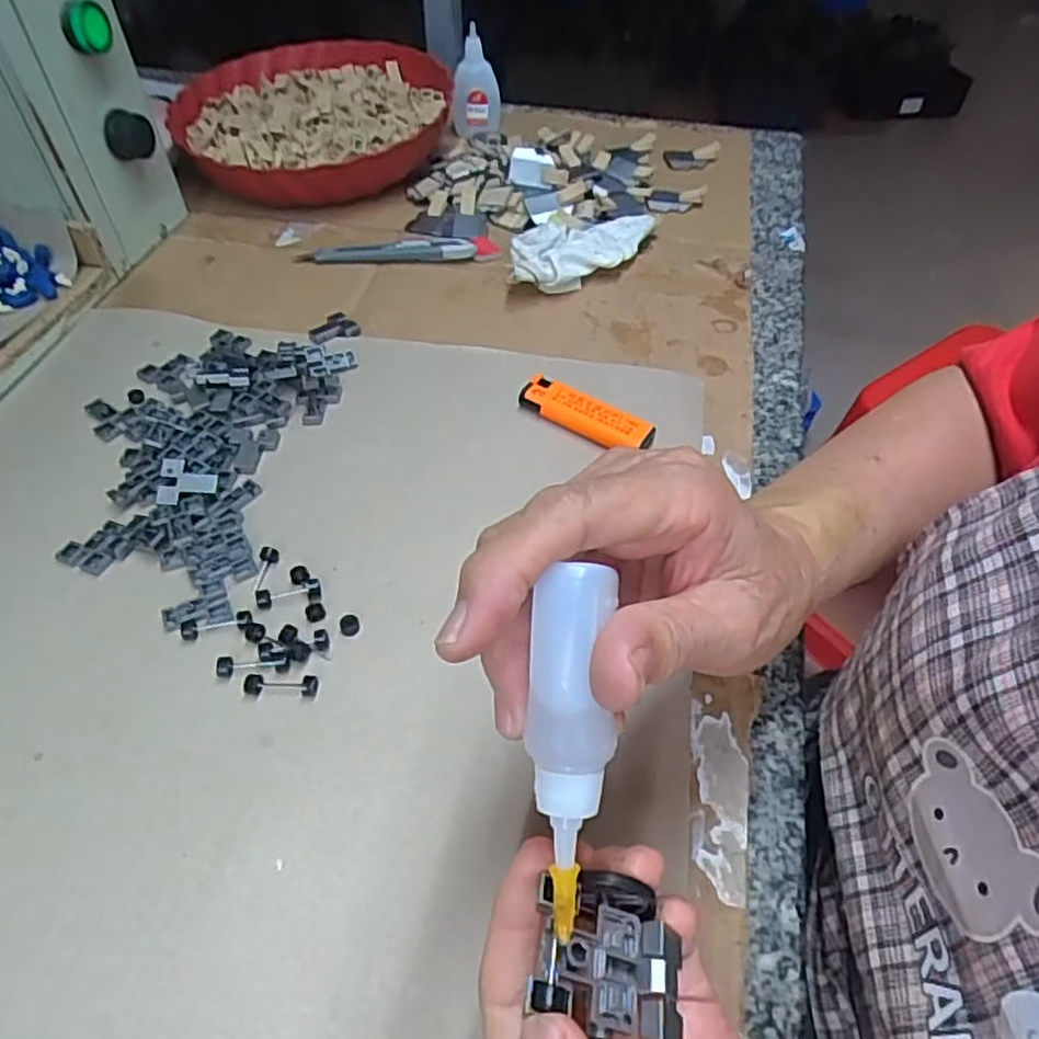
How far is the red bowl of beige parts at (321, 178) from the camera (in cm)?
64.7
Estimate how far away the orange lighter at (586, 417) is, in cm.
41.8
